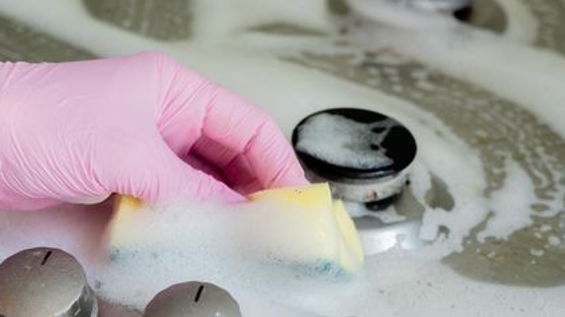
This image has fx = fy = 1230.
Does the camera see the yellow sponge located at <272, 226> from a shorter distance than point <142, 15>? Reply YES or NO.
YES.
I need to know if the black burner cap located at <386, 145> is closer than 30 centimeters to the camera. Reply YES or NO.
NO.
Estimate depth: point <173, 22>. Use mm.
711
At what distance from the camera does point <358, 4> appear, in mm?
714
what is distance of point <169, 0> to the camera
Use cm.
73.0
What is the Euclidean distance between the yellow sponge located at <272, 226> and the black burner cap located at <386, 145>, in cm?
8.5
